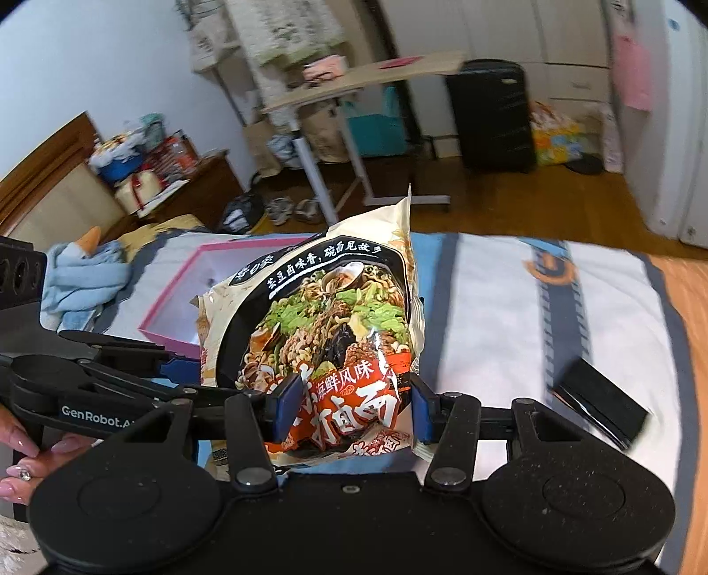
Query: hey which is further back, the point at [283, 498] or the flat black packet seen at [602, 405]
Reply in plain English.
Result: The flat black packet seen at [602, 405] sits farther back.
Query: Depth estimate for the bed cover seen at [509, 310], please. [millimeters] Reply in plain English.
Result: Depth: 387mm.
Query: distance camera the box seen at [168, 305]
[millimeters] Reply in plain English.
Result: Maybe 518mm.
Query: camera distance: the point at [106, 258] less than the point at [440, 238]? (Y/N)
Result: N.
Query: For this image, is the camera closer to the point at [582, 116] or not, when compared with the point at [308, 368]? (Y/N)
Result: N.
Query: Work out how far the noodles seen at [328, 336] is from the camera's viewpoint. [millimeters] Reply in plain English.
Result: Around 130mm.
Query: For this image, determine the depth of the point at [369, 155]. [millimeters] Reply in plain English.
Result: Approximately 1387mm.
